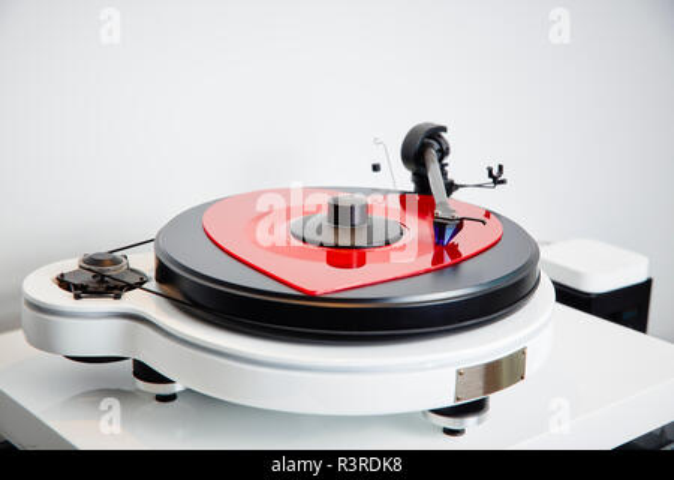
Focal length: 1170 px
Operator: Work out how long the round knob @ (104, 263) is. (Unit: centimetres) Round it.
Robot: About 4 cm.
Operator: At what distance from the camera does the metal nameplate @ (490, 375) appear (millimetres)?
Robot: It's about 872 mm away.
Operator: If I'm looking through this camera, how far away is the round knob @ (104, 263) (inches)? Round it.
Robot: Estimated at 37 in.
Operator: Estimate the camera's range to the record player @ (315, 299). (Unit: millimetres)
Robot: That's 842 mm.
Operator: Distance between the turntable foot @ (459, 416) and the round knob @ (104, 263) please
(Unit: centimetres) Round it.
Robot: It's about 31 cm.
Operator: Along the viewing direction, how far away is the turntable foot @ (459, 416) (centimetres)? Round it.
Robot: I'd say 90 cm.
